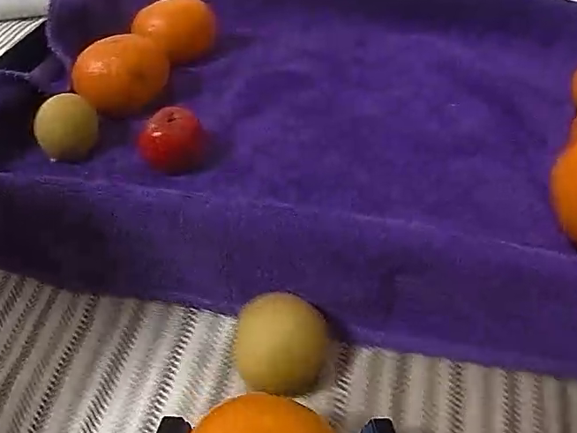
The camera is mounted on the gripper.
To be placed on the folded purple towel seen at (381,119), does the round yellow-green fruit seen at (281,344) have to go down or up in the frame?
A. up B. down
A
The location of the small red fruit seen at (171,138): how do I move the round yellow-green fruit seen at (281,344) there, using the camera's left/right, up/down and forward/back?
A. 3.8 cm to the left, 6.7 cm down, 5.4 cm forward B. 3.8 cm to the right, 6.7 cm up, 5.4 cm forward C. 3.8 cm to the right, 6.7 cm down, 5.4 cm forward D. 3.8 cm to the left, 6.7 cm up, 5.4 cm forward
D
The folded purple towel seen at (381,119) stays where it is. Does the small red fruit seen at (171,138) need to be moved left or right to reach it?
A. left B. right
B
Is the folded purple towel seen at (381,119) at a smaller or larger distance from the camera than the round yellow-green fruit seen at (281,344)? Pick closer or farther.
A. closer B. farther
B
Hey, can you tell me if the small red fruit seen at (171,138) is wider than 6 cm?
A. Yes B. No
B
